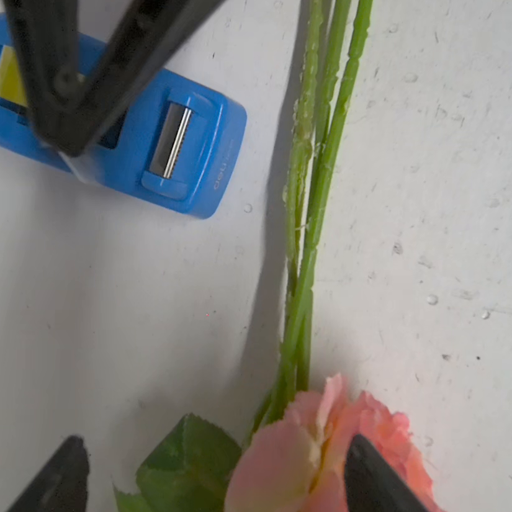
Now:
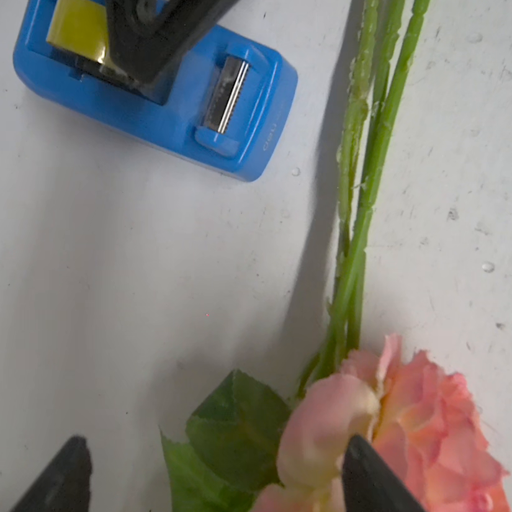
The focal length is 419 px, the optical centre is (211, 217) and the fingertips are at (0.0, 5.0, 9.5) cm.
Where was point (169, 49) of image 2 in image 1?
[94, 122]
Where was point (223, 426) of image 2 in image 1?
[171, 475]
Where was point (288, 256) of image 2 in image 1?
[244, 292]
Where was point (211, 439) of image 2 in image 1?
[162, 489]
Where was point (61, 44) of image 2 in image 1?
[4, 96]
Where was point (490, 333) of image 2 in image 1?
[437, 364]
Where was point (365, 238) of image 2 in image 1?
[311, 277]
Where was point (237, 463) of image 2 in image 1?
out of view
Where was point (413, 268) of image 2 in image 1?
[362, 302]
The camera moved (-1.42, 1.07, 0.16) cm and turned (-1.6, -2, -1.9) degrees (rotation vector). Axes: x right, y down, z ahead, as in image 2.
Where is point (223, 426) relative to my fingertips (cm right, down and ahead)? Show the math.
Match in image 1: (171, 475)
Lens distortion: small
Corrected for the turn = (171, 475) rotated by (1.6, 2, 1.9) degrees = (178, 457)
Shift in x = 178 − 223 = -45 px
Pixels from centre = 178 − 211 = -33 px
Depth = (focal length × move right − pixels from centre × move ahead) ÷ shift = (419 × (-1.42) − (-33) × 0.16) ÷ (-45) = (-594.98 − (-5.28)) ÷ (-45) = -589.7 ÷ (-45) = 13.1 cm
Right of the camera ≈ 0.4 cm
Down from the camera ≈ 6.1 cm
From the fingertips = (right, down, depth) − fingertips = (0.4, 6.1, 13.1) − (0.0, 5.0, 9.5) = (0.4, 1.1, 3.6) cm
Would the fingertips close on that exact spot? no
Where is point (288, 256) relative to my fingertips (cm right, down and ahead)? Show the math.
Match in image 1: (244, 292)
Lens distortion: small
Corrected for the turn = (244, 292) rotated by (1.6, 2, 1.9) degrees = (256, 281)
Shift in x = 256 − 288 = -32 px
Pixels from centre = 256 − 211 = 45 px
Depth = (focal length × move right − pixels from centre × move ahead) ÷ shift = (419 × (-1.42) − 45 × 0.16) ÷ (-32) = (-594.98 − 7.2) ÷ (-32) = -602.18 ÷ (-32) = 18.8 cm
Right of the camera ≈ 3.5 cm
Down from the camera ≈ 1.6 cm
From the fingertips = (right, down, depth) − fingertips = (3.5, 1.6, 18.8) − (0.0, 5.0, 9.5) = (3.5, -3.4, 9.3) cm
Would the fingertips close on that exact spot? no
